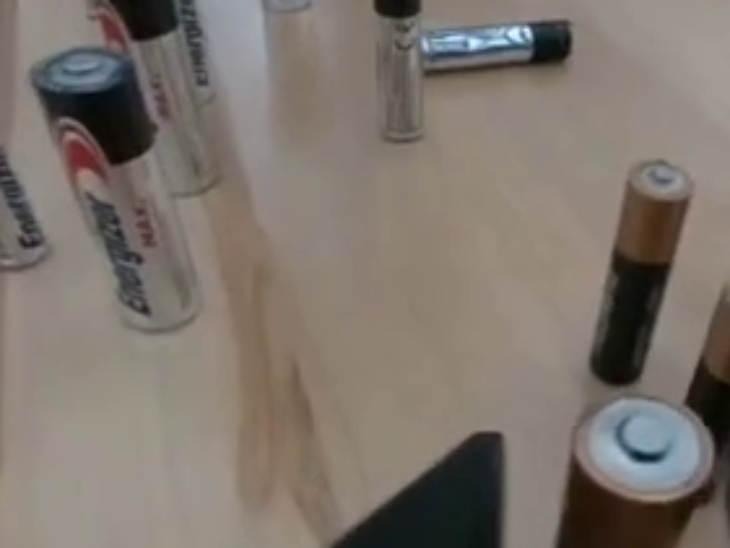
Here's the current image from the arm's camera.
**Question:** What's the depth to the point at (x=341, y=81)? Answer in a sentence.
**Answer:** The distance from the camera to the point at (x=341, y=81) is 22.9 centimeters.

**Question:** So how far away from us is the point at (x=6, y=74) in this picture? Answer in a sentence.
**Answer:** The depth of the point at (x=6, y=74) is 23.6 centimeters.

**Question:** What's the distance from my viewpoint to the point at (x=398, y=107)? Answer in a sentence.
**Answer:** The point at (x=398, y=107) has a depth from the camera of 20.1 centimeters.

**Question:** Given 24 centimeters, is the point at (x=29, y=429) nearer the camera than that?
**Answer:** yes

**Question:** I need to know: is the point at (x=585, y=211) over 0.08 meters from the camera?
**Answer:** yes

